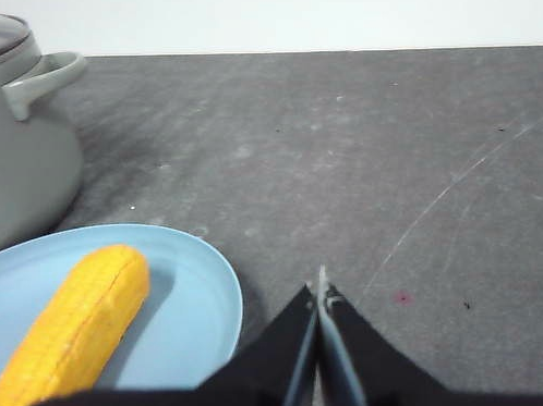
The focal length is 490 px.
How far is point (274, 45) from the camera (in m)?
0.762
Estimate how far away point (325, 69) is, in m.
0.686
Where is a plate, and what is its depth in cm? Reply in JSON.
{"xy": [196, 302], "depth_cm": 30.1}
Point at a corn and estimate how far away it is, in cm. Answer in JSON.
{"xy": [72, 344], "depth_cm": 23.6}
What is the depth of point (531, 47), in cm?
71.3
